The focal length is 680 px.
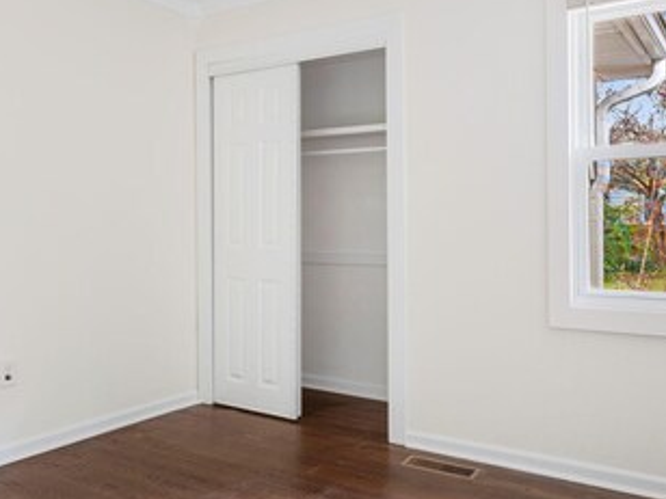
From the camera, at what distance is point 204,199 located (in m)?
4.37

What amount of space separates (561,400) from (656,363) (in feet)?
1.46

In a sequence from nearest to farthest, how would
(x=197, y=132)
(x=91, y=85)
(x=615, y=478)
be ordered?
(x=615, y=478) → (x=91, y=85) → (x=197, y=132)

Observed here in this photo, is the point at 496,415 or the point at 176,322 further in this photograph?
the point at 176,322

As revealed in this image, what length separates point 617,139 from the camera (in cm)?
314

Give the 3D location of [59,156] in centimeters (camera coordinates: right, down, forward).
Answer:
(-144, -49, 351)

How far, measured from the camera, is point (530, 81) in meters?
3.21

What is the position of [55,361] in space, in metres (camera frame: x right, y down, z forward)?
(-1.47, 0.59, 3.53)

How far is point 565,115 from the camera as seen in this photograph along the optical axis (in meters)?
3.13

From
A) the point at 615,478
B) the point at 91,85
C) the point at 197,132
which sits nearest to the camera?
the point at 615,478

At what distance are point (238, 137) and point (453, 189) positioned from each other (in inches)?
59.0

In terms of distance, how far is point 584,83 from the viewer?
10.5ft

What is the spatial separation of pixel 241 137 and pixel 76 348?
63.2 inches

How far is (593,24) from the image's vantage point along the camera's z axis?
10.5ft

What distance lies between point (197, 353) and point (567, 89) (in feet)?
8.94

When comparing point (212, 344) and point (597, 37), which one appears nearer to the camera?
point (597, 37)

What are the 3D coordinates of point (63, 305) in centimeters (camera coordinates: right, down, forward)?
(-143, 30, 356)

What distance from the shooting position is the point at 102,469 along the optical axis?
10.6 feet

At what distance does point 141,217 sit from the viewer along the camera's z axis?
4008 mm

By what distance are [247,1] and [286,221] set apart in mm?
1367

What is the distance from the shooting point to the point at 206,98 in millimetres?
4340

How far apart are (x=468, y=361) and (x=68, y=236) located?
2.18 meters

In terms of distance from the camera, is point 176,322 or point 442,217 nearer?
point 442,217
